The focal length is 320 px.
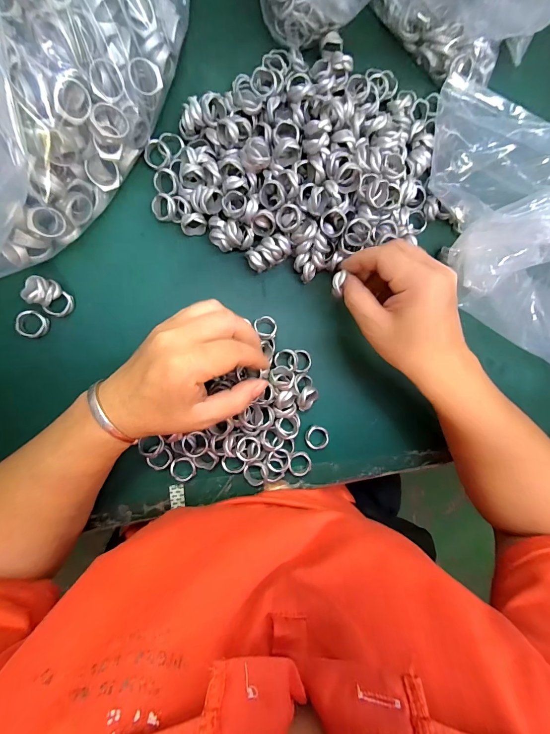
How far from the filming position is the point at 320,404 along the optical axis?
320 mm

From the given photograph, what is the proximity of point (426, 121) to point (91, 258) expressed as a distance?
0.353 m

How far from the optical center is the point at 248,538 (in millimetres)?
237

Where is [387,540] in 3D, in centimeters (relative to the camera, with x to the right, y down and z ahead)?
(8.8, 13.5, 24.9)

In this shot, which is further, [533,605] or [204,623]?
[533,605]

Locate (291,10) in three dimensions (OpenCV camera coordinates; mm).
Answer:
(15, -325, 291)

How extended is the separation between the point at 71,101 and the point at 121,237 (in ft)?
0.311

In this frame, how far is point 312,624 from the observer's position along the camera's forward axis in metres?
0.190

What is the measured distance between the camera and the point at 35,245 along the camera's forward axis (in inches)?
10.00

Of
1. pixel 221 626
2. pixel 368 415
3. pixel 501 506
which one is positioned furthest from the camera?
pixel 368 415

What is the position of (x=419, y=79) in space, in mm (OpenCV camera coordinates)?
(150, -300, 333)

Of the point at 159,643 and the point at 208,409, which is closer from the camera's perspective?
the point at 159,643

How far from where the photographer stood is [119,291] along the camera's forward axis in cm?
28.7

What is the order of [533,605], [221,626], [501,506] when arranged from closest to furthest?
[221,626], [533,605], [501,506]

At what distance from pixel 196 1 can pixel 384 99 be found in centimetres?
20.5

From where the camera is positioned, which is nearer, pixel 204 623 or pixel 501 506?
pixel 204 623

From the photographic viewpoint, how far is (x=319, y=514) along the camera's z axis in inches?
10.71

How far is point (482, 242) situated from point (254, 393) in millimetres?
203

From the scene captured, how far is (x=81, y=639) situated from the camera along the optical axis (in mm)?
158

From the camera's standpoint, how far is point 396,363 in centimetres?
24.7

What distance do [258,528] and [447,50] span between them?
465mm

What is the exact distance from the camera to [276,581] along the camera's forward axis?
211mm

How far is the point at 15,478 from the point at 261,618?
0.187m
